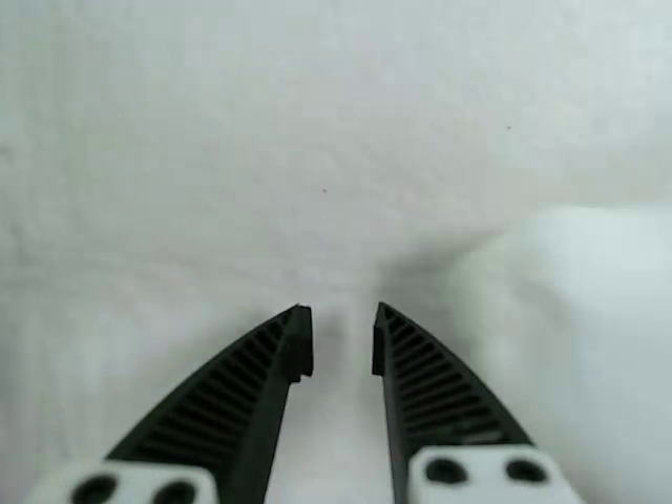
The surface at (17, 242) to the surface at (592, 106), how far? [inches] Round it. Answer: They're about 7 inches apart.
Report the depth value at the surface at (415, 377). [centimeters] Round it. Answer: 10 centimeters from the camera.
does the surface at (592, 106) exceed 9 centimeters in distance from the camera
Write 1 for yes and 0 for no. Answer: 1
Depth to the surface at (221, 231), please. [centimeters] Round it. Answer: Roughly 14 centimeters.
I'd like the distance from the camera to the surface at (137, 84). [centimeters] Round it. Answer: Close to 13 centimeters.
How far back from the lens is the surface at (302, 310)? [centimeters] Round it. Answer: Maybe 13 centimeters.
